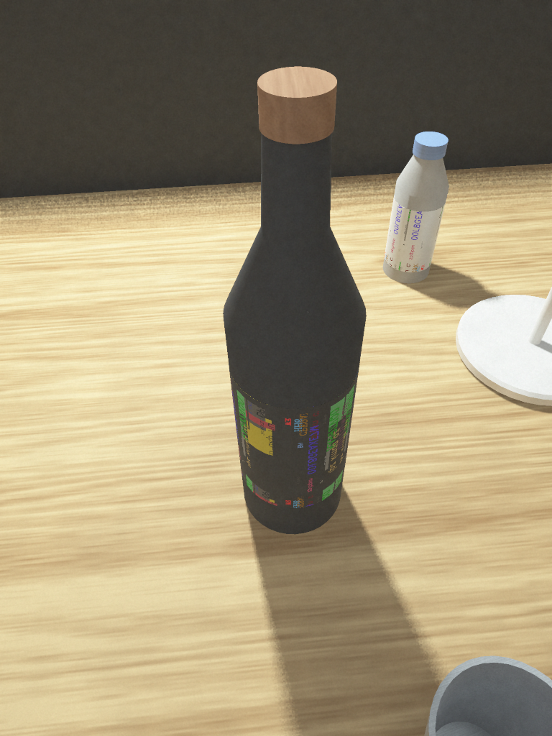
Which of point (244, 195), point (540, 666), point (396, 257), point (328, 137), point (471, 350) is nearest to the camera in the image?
point (328, 137)

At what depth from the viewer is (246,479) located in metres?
0.38

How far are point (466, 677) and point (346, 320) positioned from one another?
18.8cm

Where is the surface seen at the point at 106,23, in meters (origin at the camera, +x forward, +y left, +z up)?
(0.591, 0.183, 0.372)

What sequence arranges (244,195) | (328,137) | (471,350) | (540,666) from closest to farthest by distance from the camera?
(328,137)
(540,666)
(471,350)
(244,195)

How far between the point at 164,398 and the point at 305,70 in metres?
0.33

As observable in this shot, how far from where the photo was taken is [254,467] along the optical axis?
35.4 centimetres

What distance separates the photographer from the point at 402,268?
583 millimetres

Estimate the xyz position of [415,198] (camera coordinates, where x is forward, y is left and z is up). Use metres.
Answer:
(0.521, -0.133, 0.162)

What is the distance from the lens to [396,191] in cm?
53.8

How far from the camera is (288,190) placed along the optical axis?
8.81 inches

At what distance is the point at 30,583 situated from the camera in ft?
1.25

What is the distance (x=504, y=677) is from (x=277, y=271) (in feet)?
0.76

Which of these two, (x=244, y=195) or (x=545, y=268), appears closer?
(x=545, y=268)

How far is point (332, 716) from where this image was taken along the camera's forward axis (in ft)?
1.07

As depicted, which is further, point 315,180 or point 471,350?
point 471,350

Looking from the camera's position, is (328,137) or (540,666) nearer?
(328,137)

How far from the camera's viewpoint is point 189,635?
358mm

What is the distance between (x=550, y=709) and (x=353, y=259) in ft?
1.52

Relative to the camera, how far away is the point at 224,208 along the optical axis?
702 mm

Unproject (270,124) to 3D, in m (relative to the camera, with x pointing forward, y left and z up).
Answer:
(0.207, 0.002, 0.092)

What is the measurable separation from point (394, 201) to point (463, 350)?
6.48 inches

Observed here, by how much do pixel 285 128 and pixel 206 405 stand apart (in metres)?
0.31
